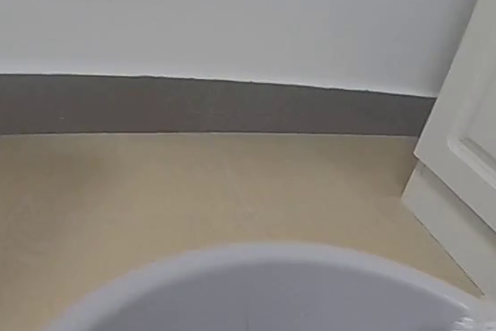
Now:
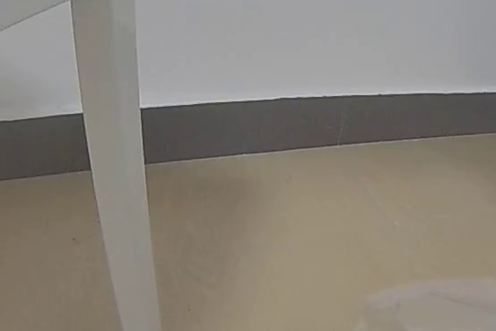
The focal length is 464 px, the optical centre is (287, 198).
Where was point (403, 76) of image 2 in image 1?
[276, 65]
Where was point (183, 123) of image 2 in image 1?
[38, 92]
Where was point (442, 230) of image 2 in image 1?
[299, 219]
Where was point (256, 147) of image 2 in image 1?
[117, 126]
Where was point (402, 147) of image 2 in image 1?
[274, 139]
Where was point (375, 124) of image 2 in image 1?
[246, 112]
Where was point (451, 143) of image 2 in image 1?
[328, 140]
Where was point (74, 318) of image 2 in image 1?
out of view
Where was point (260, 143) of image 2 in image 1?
[121, 122]
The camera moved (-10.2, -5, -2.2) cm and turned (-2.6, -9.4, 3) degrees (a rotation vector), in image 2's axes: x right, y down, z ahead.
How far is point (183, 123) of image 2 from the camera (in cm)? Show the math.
Match in image 1: (38, 92)
Lens distortion: too large to triangulate
Depth ≈ 65.7 cm
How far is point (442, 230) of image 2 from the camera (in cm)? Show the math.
Match in image 1: (299, 219)
Lens distortion: too large to triangulate
Depth ≈ 64.2 cm
